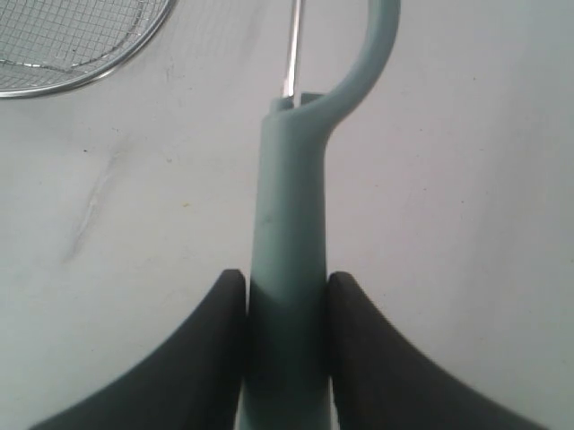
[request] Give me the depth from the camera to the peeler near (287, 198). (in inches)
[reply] 4.5
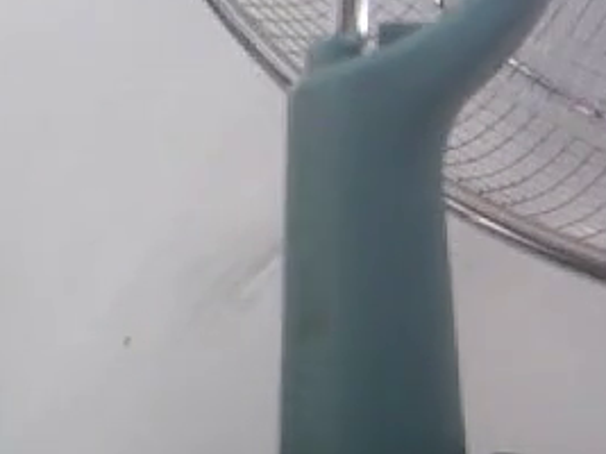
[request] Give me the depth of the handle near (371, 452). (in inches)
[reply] 4.1
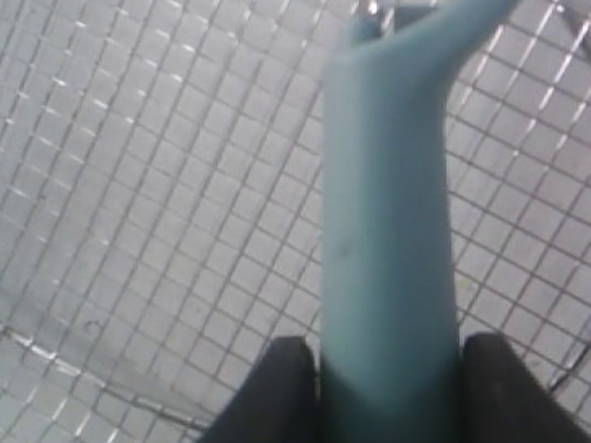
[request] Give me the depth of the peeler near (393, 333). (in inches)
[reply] 4.0
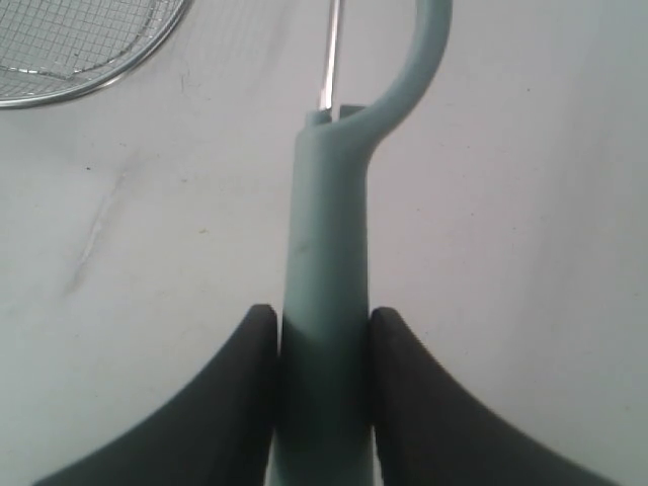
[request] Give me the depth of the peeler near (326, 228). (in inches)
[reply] 4.4
